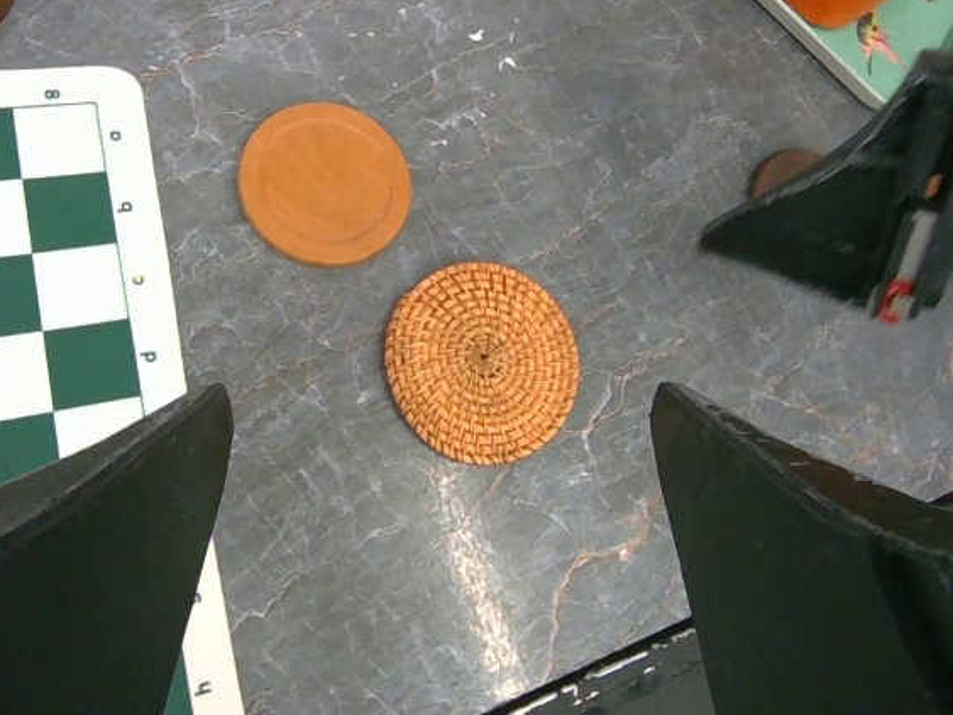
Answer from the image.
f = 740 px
Direction check: does moving the orange coaster at (325,188) to the brown coaster at (481,346) mean going left or right in the image?
1) left
2) right
Answer: 2
Which direction in the image, down or up, should the brown coaster at (481,346) be moved toward the orange coaster at (325,188)?
1) down
2) up
Answer: 2
Moving forward 30 cm, would the gripper's fingertips go farther than the orange coaster at (325,188)?
1) No
2) Yes
Answer: 2
Is advancing the gripper 10 cm enough to take its fingertips past the brown coaster at (481,346)?
1) No
2) Yes
Answer: 1
